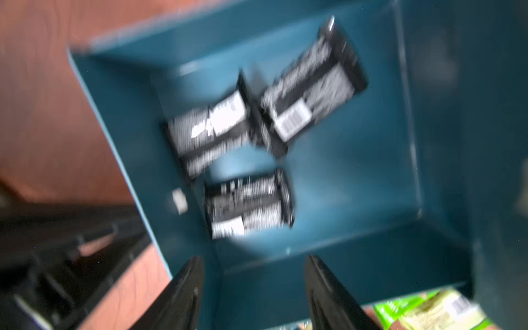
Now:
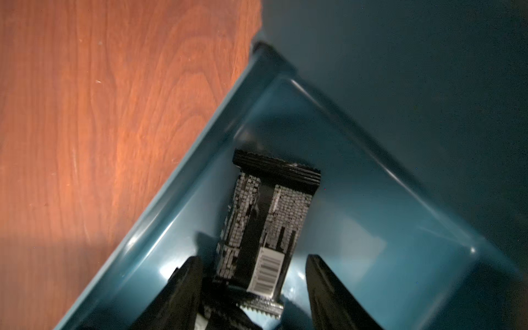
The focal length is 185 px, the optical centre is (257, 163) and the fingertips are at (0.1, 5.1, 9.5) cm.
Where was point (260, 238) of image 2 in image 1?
[305, 91]
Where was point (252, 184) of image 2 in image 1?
[324, 50]
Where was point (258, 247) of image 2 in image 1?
[299, 98]
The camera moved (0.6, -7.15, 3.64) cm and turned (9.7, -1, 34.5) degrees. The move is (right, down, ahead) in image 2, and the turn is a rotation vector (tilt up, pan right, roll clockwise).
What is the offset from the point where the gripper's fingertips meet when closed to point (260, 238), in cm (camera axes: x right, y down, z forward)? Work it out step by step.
Match in image 1: (305, 91)
Lens distortion: small, but non-square pixels can throw off triangulation
Depth ≈ 10.8 cm
Right of the camera ≈ 0.2 cm
Down from the camera ≈ 4.1 cm
From the fingertips = (right, down, depth) − fingertips = (0.2, 4.1, 10.8) − (0.1, 5.1, 9.5) = (0.1, -1.0, 1.3) cm
Between the fingers? no
